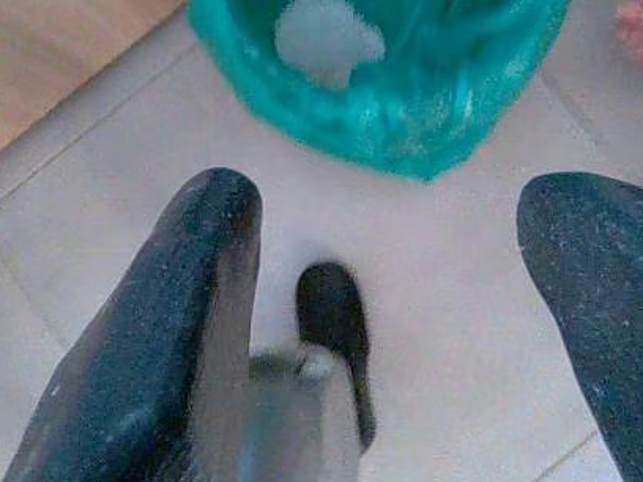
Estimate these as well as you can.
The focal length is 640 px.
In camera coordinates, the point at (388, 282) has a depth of 670 mm.
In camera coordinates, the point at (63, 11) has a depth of 541 mm.
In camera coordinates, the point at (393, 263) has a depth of 669 mm.
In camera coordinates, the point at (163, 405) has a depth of 58 mm.
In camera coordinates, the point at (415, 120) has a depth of 468 mm.
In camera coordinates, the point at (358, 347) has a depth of 632 mm.
